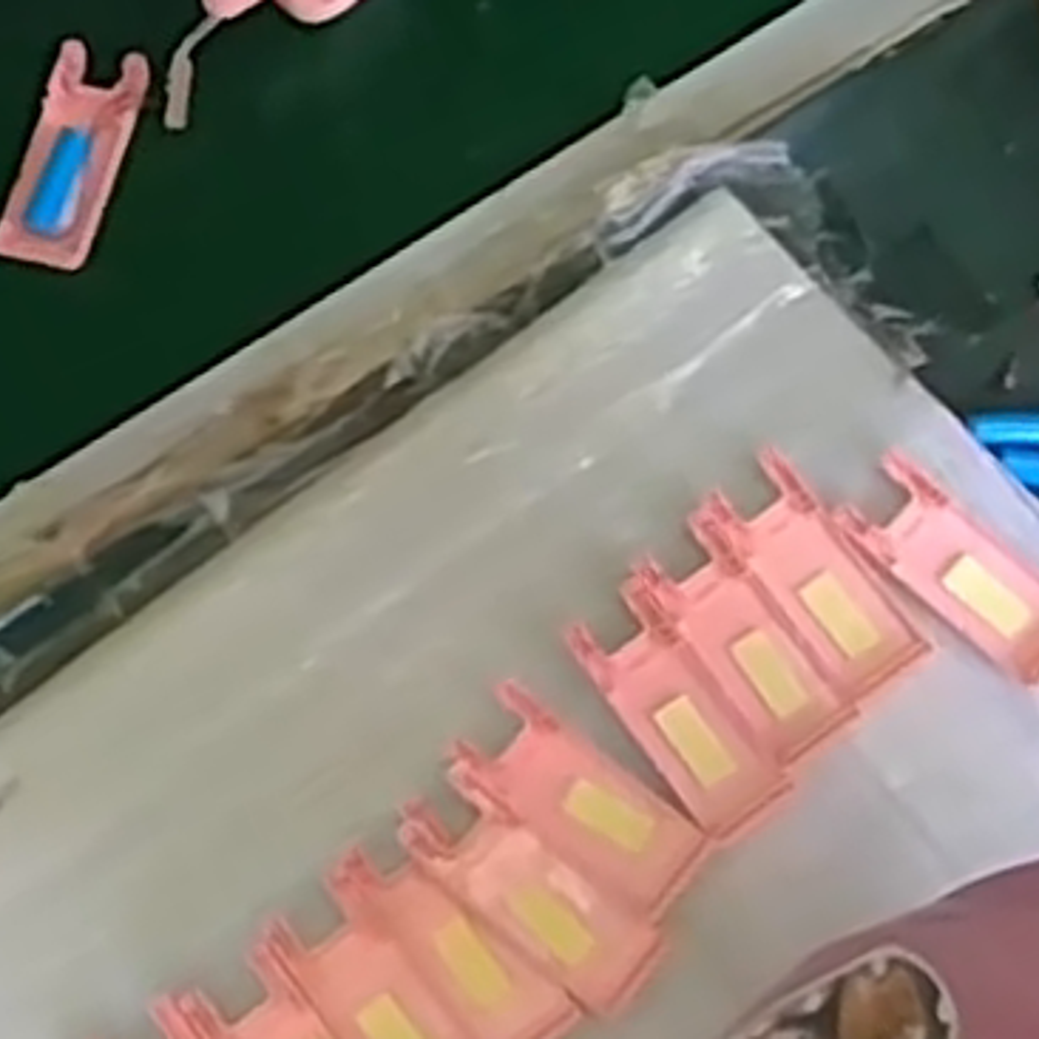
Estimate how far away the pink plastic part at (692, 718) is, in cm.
67.6
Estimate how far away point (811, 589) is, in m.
0.686
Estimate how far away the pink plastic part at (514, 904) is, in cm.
65.5
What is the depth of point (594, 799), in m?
0.661
